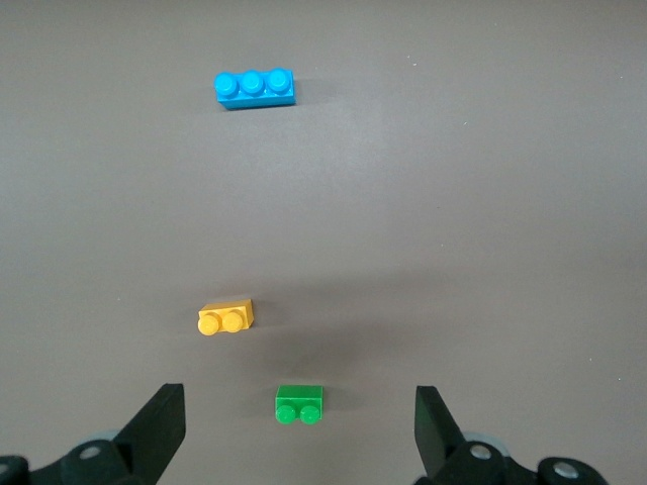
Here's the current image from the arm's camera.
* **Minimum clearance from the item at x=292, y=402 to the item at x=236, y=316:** 102 mm
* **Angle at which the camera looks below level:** 84°
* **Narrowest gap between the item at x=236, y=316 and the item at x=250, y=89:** 252 mm
